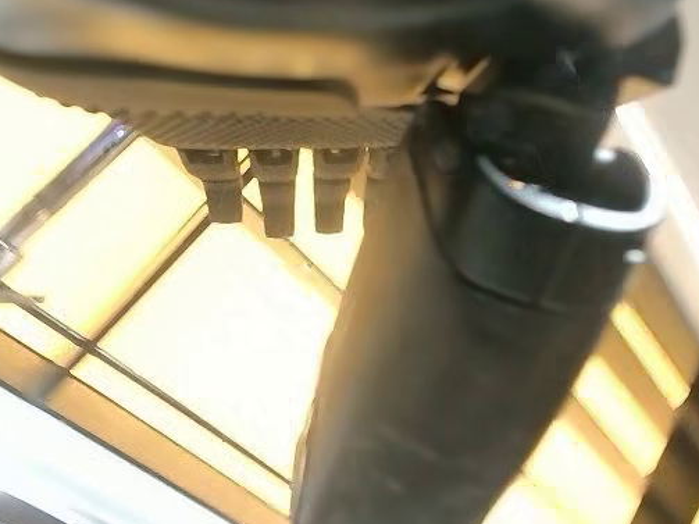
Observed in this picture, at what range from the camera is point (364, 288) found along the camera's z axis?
0.064m

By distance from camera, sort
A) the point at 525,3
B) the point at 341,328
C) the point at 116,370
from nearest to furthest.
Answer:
the point at 525,3 → the point at 341,328 → the point at 116,370

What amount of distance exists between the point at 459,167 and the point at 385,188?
0.045ft

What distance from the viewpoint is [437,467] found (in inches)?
2.55

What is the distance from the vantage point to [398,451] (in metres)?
0.065

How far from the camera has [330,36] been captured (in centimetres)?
4.8

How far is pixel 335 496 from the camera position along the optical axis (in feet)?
0.247

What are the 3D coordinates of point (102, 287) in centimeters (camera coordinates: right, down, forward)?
(-31.2, 3.2, 51.7)

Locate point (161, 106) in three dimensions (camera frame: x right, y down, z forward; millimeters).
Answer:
(-30, -24, 65)

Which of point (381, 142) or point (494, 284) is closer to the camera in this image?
point (494, 284)

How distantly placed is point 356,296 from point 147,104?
0.044 meters

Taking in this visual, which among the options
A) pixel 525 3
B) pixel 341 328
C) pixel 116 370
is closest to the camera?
pixel 525 3

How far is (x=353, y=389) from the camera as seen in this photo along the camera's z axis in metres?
0.066

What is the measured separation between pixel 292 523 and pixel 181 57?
0.296ft

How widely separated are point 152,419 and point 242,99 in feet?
1.933

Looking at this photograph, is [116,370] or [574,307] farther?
[116,370]

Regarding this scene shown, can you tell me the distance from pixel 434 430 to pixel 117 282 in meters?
0.554

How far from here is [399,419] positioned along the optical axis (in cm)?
6.3

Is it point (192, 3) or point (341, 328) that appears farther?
point (341, 328)

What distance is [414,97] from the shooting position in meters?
0.058

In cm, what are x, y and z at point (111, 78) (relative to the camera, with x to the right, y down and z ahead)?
(-3.2, -2.5, 5.5)

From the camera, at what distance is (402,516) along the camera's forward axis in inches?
2.86

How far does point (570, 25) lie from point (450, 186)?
21 millimetres
